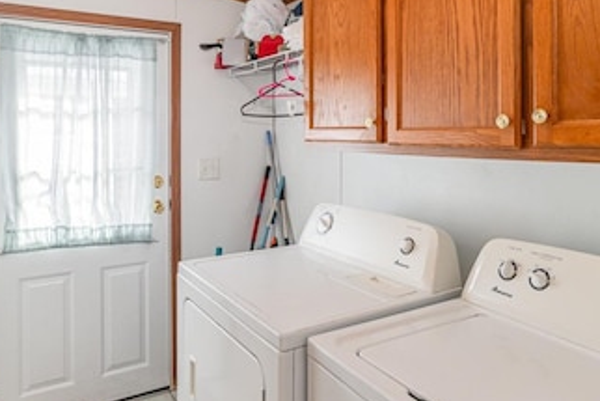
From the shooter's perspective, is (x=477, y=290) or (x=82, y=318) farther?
(x=82, y=318)

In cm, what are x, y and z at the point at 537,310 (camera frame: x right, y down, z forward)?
(63, 28, 130)

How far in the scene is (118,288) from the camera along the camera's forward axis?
2735 millimetres

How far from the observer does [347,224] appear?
195 centimetres

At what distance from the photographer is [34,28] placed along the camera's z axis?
2.35 meters

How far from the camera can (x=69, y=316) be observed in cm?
263

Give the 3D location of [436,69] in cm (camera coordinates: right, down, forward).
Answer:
(40, -39, 135)

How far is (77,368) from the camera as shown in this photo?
2.68 meters

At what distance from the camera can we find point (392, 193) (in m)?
2.12

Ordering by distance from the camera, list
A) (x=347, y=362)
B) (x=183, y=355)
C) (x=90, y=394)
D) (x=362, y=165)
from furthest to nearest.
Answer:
(x=90, y=394) → (x=362, y=165) → (x=183, y=355) → (x=347, y=362)

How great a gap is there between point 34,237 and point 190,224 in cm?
80

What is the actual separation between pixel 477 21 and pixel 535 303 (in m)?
0.76

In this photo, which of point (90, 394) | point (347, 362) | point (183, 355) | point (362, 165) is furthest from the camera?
point (90, 394)

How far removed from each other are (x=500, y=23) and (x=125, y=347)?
100 inches

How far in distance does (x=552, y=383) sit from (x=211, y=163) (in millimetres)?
2181

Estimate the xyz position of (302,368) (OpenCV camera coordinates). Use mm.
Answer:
(8, 417, 1285)

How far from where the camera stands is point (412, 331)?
4.29 ft

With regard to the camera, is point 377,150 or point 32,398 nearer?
point 377,150

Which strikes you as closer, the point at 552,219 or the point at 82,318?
the point at 552,219

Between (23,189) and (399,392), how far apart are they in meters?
2.19

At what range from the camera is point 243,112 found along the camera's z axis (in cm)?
291

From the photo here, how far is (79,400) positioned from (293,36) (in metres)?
2.22

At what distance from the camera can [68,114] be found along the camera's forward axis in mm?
2479
